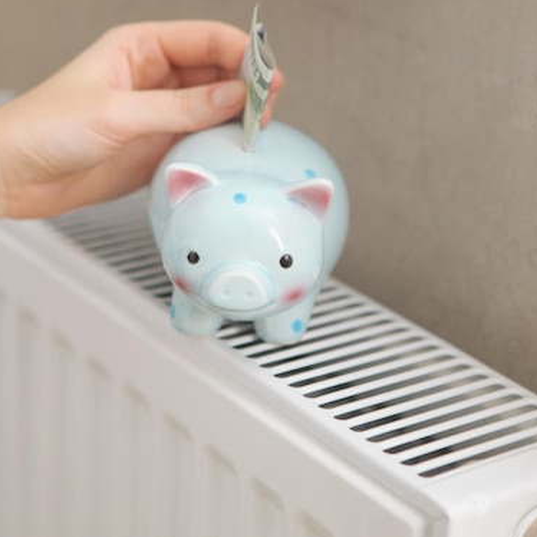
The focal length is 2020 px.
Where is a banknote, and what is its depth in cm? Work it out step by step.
Position in the image: (256, 79)
Opposite edges: (251, 151), (257, 6)
Apparent span = √((257 - 251)² + (151 - 6)²) = 145 px
True span ≈ 6.9 cm
Distance = focal length × true span / apparent span = 2020 × 6.9 / 145 = 96.1 cm
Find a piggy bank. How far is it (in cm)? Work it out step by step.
Position in the image: (247, 229)
Opposite edges: (241, 318), (267, 125)
Apparent span = √((267 - 241)² + (318 - 125)²) = 195 px
True span ≈ 9.2 cm
Distance = focal length × true span / apparent span = 2020 × 9.2 / 195 = 95.3 cm
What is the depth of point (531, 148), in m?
1.005
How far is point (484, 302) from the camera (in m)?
1.055
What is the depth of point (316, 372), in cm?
99.5
